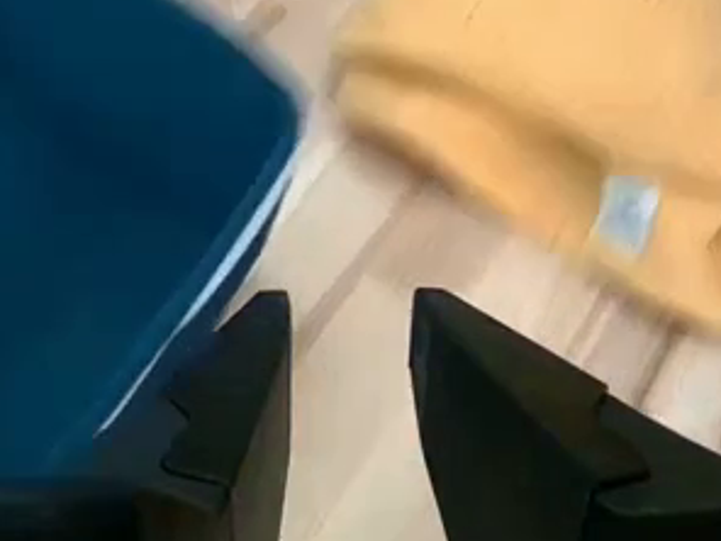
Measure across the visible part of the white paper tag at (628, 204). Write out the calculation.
Actual size ≈ 3.5 cm
Opposite edges: (619, 252), (634, 178)
Size in the image = √((634 − 619)² + (252 − 178)²) = 76 px
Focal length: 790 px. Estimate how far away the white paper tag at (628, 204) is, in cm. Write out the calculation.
Distance from the camera = focal length × actual size ÷ size in the image = 790 × 3.5 ÷ 76 = 36.4 cm
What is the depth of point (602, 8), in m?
0.334
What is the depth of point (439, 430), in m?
0.089
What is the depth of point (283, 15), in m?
0.441
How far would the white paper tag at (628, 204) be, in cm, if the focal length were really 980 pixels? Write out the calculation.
Distance from the camera = focal length × actual size ÷ size in the image = 980 × 3.5 ÷ 76 = 45.1 cm
